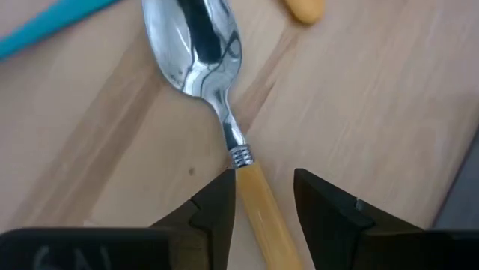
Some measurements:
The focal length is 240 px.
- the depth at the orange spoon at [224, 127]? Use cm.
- 12.0cm.
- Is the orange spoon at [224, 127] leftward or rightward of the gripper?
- Left.
